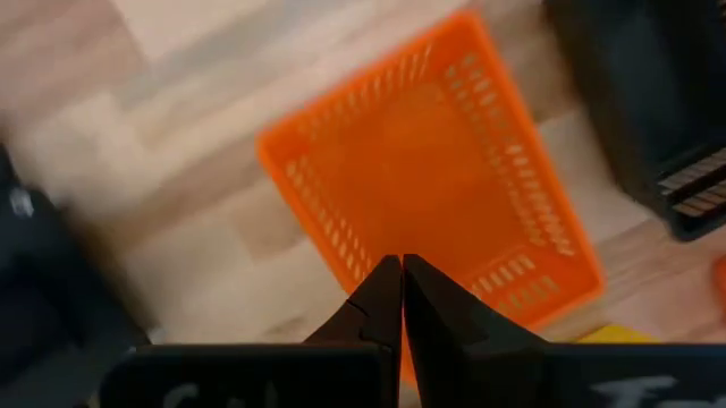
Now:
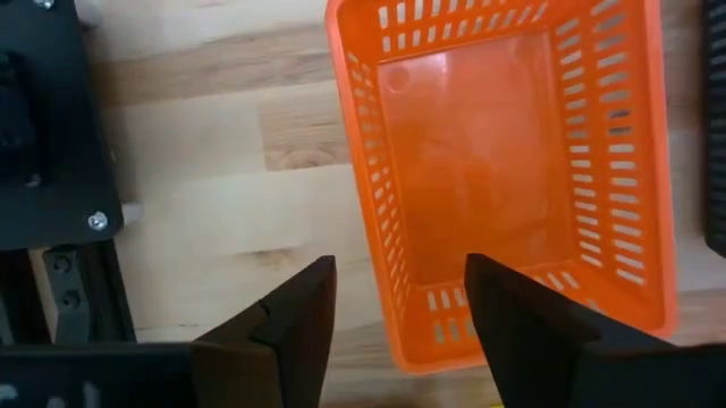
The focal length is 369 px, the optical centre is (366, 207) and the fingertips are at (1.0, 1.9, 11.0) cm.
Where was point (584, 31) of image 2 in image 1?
[461, 75]
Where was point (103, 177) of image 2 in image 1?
[126, 321]
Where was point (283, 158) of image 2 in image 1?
[264, 248]
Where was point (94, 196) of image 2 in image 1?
[124, 337]
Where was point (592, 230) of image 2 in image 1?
[529, 219]
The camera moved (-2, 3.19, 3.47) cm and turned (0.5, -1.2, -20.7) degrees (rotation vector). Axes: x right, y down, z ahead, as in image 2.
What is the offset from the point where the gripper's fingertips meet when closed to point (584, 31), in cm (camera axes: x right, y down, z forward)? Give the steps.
Match in image 1: (461, 75)
Lens distortion: small
Corrected for the turn = (461, 75) rotated by (-0.5, 1.2, 20.7) degrees = (509, 121)
Parallax in y = 121 - 31 = 90 px
Pixels from centre = 121 - 207 = -86 px
Depth = (focal length * move down - pixels from centre * move ahead) / parallax = (369 * 3.19 - (-86) * 3.47) / 90 = (1177.11 - (-298.42)) / 90 = 1475.53 / 90 = 16.4 cm
Right of the camera ≈ 9.8 cm
Down from the camera ≈ -8.0 cm
From the fingertips = (right, down, depth) - fingertips = (9.8, -8.0, 16.4) - (1.0, 1.9, 11.0) = (8.8, -9.9, 5.4) cm
Between the fingers? no
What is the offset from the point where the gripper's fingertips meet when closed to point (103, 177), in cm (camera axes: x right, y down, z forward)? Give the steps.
Match in image 1: (126, 321)
Lens distortion: small
Corrected for the turn = (126, 321) rotated by (-0.5, 1.2, 20.7) degrees = (111, 233)
Parallax in y = 233 - 177 = 56 px
Pixels from centre = 233 - 207 = 26 px
Depth = (focal length * move down - pixels from centre * move ahead) / parallax = (369 * 3.19 - 26 * 3.47) / 56 = (1177.11 - 90.22) / 56 = 1086.89 / 56 = 19.4 cm
Right of the camera ≈ -14.0 cm
Down from the camera ≈ -1.6 cm
From the fingertips = (right, down, depth) - fingertips = (-14.0, -1.6, 19.4) - (1.0, 1.9, 11.0) = (-15.0, -3.5, 8.4) cm
Between the fingers? no
